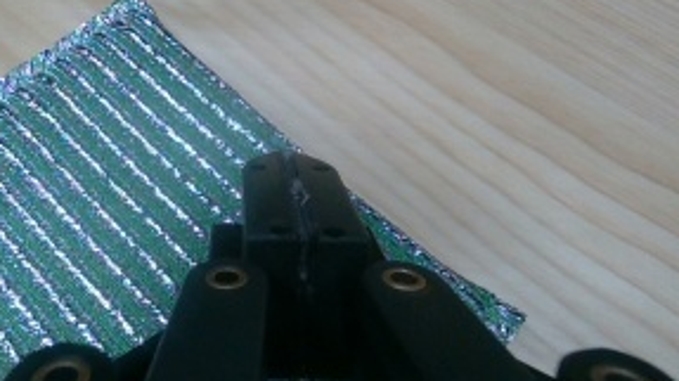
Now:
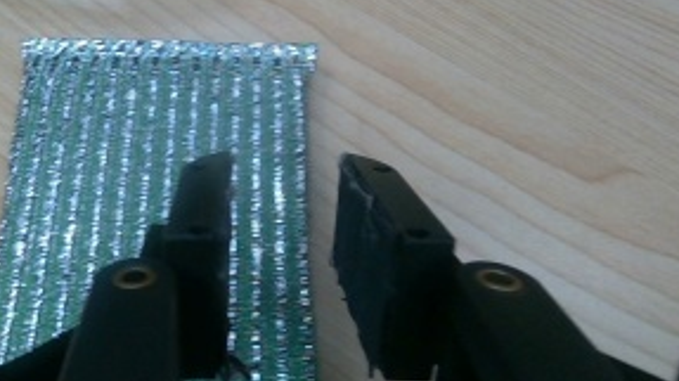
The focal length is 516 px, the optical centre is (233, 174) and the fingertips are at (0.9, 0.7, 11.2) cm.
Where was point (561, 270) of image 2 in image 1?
out of view
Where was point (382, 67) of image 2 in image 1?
[520, 95]
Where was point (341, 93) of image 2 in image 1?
[474, 123]
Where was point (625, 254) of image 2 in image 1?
out of view
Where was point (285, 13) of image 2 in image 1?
[402, 25]
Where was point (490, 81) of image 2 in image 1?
[651, 119]
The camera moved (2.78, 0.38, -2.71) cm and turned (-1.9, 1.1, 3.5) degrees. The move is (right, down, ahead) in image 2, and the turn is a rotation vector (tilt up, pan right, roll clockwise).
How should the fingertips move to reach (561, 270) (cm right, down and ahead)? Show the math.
Match in image 1: out of view, so can't triangulate
Estimated depth ≈ 15.0 cm
Right of the camera = (x - centre x) · depth / focal length = (561 - 233) · 15.0 / 516 = 9.5 cm
Down from the camera = (y - centre y) · depth / focal length = (270 - 174) · 15.0 / 516 = 2.8 cm
From the fingertips = (right, down, depth) - fingertips = (9.5, 2.8, 15.0) - (0.9, 0.7, 11.2) = (8.6, 2.1, 3.8) cm
Is that point where the fingertips would close? no
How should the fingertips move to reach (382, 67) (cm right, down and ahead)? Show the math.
Match in image 1: (520, 95)
Lens distortion: small
Corrected for the turn = (520, 95) rotated by (1.9, -1.1, -3.5) degrees = (503, 61)
Shift in x = 503 - 382 = 121 px
Pixels from centre = 503 - 233 = 270 px
Depth = (focal length · move right - pixels from centre · move ahead) / shift = (516 · 2.78 - 270 · (-2.71)) / 121 = (1434.48 - (-731.7)) / 121 = 2166.18 / 121 = 17.9 cm
Right of the camera = (x - centre x) · depth / focal length = (382 - 233) · 17.9 / 516 = 5.2 cm
Down from the camera = (y - centre y) · depth / focal length = (67 - 174) · 17.9 / 516 = -3.7 cm
From the fingertips = (right, down, depth) - fingertips = (5.2, -3.7, 17.9) - (0.9, 0.7, 11.2) = (4.3, -4.4, 6.7) cm
Is that point where the fingertips would close? no
